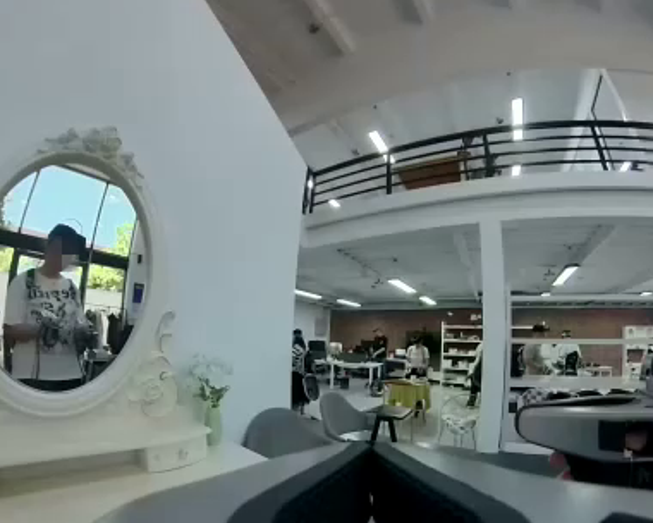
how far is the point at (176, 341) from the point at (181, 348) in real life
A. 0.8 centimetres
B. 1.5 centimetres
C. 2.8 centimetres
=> C
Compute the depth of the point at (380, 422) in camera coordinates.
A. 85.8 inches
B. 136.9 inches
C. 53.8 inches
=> C
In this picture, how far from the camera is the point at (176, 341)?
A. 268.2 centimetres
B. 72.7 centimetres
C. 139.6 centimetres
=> B
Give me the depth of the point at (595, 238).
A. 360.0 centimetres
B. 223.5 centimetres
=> B
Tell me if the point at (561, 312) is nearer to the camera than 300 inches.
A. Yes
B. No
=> A
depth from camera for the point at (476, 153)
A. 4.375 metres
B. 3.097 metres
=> B
